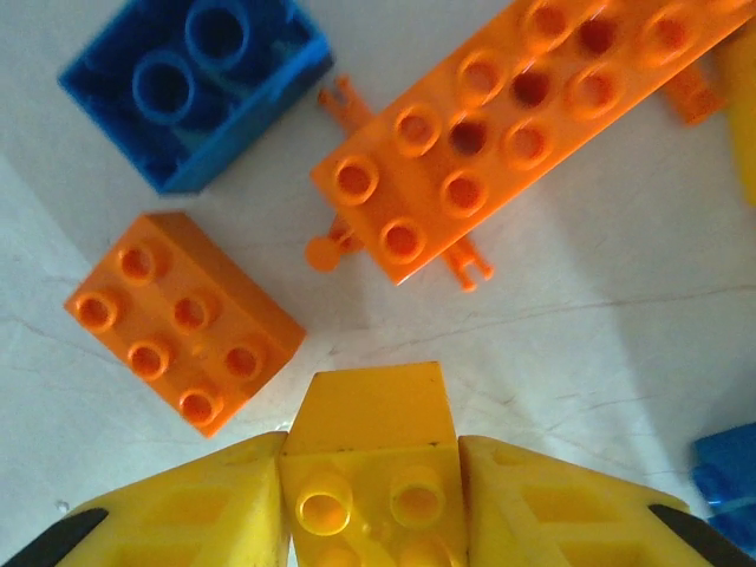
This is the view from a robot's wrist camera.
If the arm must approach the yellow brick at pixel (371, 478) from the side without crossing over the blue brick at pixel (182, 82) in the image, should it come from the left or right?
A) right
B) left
A

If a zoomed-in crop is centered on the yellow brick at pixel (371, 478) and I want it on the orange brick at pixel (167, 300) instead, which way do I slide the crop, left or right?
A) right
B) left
B

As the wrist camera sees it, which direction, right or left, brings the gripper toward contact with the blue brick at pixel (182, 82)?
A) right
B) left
B

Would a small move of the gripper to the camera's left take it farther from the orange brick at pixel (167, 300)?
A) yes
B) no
B

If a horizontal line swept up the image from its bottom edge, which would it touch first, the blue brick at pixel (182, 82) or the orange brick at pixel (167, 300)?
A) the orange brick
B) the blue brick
A

